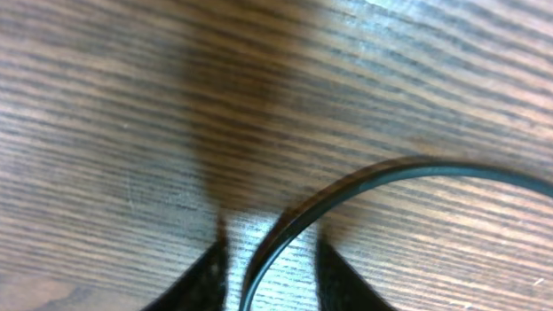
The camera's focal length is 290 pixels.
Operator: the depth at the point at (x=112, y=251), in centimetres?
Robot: Around 9.7 cm.
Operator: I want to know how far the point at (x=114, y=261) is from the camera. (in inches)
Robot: Roughly 3.9 in.
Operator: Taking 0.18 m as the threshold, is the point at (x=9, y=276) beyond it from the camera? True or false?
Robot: false
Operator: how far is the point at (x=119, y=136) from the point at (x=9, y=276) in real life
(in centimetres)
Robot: approx 7.5 cm
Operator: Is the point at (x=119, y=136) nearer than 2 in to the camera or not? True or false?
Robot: false
